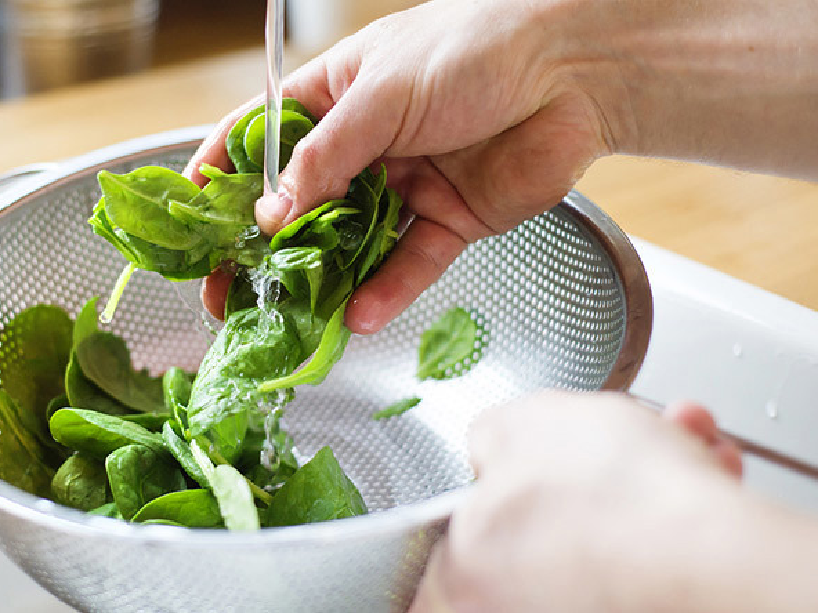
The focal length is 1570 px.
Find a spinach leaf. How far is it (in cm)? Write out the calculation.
Pixel: (239, 376)
Endpoints: (207, 435), (272, 318)
Size in pixels = √((272 − 207)² + (435 − 318)²) = 134 px
Real size ≈ 4.7 cm
Depth = focal length × real size / size in pixels = 1570 × 4.7 / 134 = 55.1 cm
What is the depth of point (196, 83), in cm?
88.7
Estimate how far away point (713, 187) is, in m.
0.78
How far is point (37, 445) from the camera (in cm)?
60.1
